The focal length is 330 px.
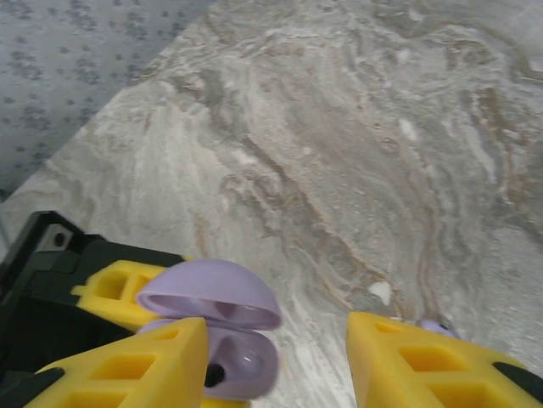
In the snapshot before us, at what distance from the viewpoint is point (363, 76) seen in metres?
0.412

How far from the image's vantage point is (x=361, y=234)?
0.332 metres

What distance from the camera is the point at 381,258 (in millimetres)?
316

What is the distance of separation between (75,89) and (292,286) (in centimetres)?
50.9

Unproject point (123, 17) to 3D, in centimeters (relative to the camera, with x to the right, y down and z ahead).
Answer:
(-25.1, -31.2, 55.0)

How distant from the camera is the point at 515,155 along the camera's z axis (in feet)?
1.037

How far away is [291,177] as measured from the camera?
0.385 m

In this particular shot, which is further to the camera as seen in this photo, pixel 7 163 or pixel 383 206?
pixel 7 163

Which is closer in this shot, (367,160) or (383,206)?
(383,206)

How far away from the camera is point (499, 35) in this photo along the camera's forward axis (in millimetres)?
375

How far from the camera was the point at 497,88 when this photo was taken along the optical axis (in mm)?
349

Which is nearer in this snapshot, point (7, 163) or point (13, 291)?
point (13, 291)

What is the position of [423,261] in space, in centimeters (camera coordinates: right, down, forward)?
(13.9, 5.3, 30.4)

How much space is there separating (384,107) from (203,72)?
0.939ft

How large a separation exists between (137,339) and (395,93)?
0.392 meters

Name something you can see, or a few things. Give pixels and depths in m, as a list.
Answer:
- case (229, 361): 0.108 m
- marble table (339, 153): 0.378 m

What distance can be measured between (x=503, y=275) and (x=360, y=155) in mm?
177

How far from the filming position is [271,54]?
481 millimetres
